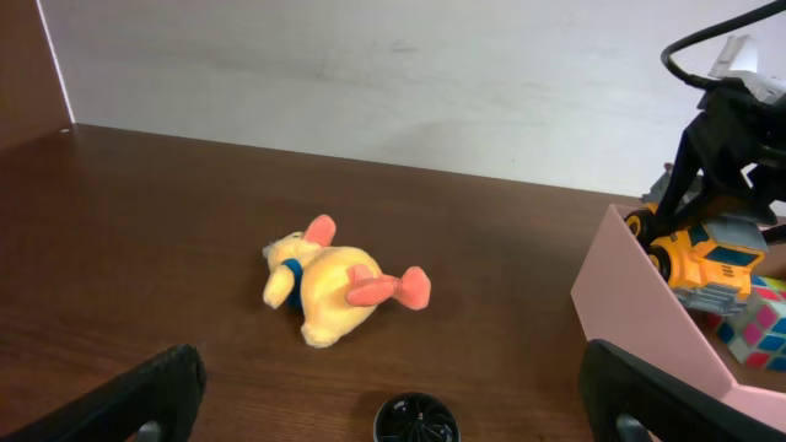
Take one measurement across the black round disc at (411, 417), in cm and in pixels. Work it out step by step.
Actual size ≈ 4.8 cm
Endpoints: (375, 417), (453, 417)
Size in the image = 453 − 375 = 78 px
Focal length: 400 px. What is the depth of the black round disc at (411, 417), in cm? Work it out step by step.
Depth = focal length × actual size / size in the image = 400 × 4.8 / 78 = 24.6 cm
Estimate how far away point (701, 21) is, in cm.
49.0
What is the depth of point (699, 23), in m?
0.49
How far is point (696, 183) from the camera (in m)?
0.28
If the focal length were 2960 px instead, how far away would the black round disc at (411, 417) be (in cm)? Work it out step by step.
Depth = focal length × actual size / size in the image = 2960 × 4.8 / 78 = 182.2 cm
